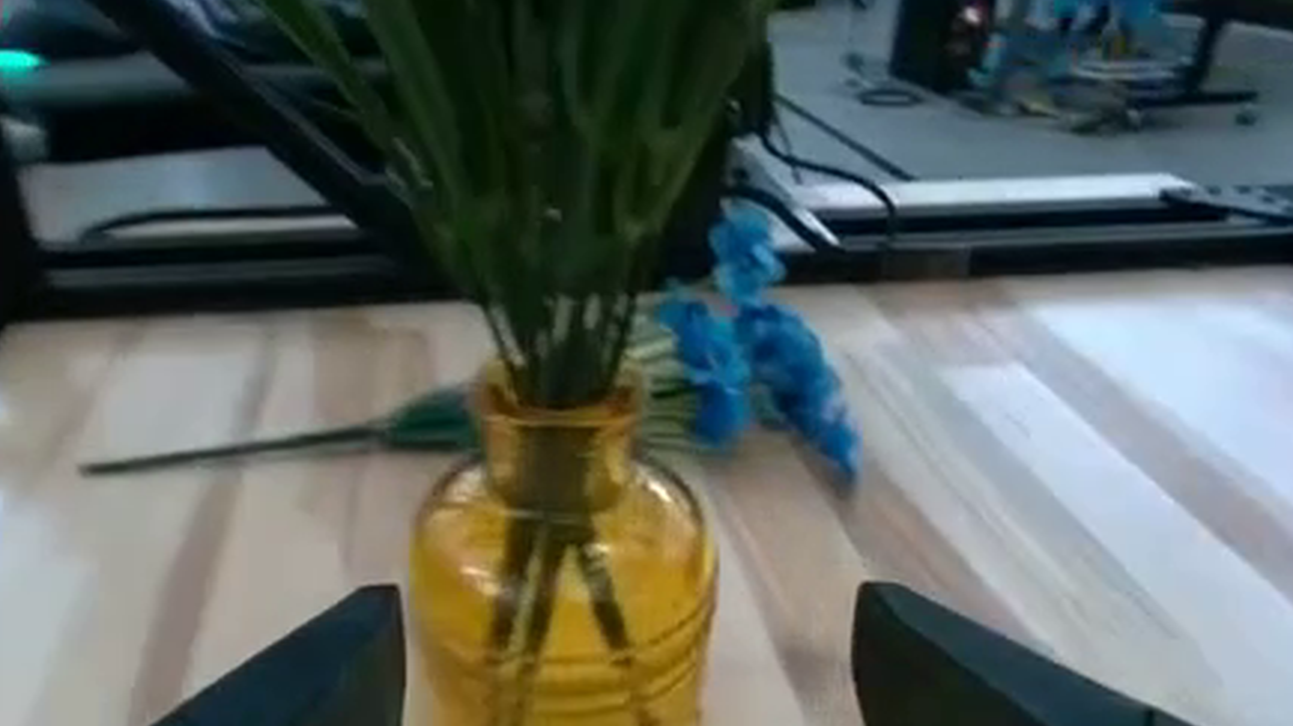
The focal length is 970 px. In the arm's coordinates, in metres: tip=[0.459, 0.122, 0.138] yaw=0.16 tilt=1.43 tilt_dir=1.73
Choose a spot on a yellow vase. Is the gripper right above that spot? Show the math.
Yellow vase: at (559, 667)
Going straight down, the gripper lands: below the picture
Error right in the picture: about -0.009 m
Error up in the picture: about 0.053 m
Picture right, in the arm's axes = (cos(yaw), sin(yaw)) = (cos(0.16), sin(0.16)) = (0.987, 0.159)
Picture up, in the arm's axes = (-sin(yaw), cos(yaw)) = (-0.159, 0.987)
Move = error right * picture right + error up * picture up = -0.009 * (0.987, 0.159) + 0.053 * (-0.159, 0.987) = (-0.017, 0.051) m
New position = tip + move = (0.459, 0.122) + (-0.017, 0.051) = (0.442, 0.173) m
Distance to move = sqrt((-0.017)^2 + 0.051^2) = 0.054 m
Lined up (within 0.02 m)? 0.054 >= 0.02, so no
